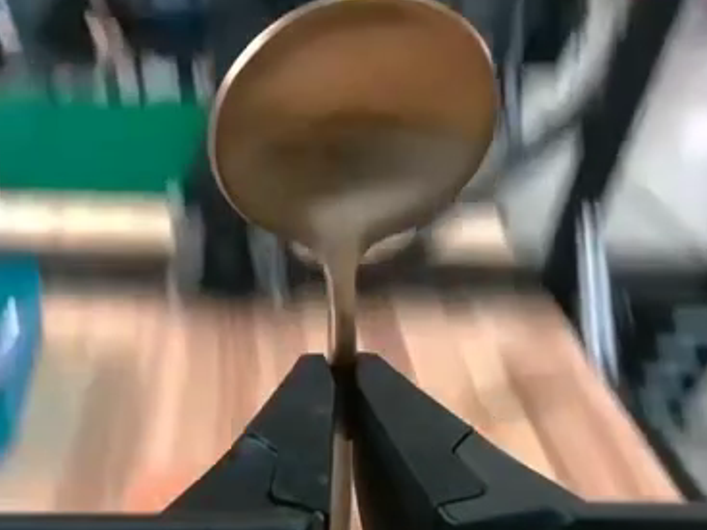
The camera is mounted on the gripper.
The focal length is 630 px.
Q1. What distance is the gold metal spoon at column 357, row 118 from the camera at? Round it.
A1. 4 in

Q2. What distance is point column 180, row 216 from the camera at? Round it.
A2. 29 in

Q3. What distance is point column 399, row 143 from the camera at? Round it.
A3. 4 in

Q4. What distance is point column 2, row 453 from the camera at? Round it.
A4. 17 in

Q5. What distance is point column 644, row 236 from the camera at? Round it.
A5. 109 in

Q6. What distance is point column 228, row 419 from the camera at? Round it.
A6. 20 in

